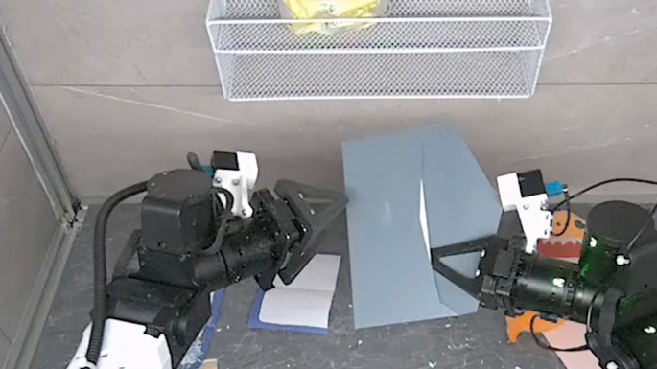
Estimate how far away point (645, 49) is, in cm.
104.2
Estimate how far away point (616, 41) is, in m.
1.04
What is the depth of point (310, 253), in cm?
77.5
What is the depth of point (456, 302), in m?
0.71
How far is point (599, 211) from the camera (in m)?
0.62
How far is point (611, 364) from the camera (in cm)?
61.9
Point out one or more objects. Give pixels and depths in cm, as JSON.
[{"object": "white wire mesh basket", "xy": [313, 34], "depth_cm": 91.2}, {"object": "yellow packet in basket", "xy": [317, 11], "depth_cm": 85.0}]
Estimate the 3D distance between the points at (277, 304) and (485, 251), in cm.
45.0
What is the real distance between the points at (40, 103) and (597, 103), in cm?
88.3
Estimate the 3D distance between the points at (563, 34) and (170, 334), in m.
0.74
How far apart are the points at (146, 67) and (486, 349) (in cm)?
66.7
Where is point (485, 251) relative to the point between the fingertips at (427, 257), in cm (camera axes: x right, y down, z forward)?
5.6, -0.6, -3.8
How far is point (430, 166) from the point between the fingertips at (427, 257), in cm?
10.2
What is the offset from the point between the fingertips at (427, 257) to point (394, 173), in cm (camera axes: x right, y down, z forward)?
-3.3, -9.3, 3.4
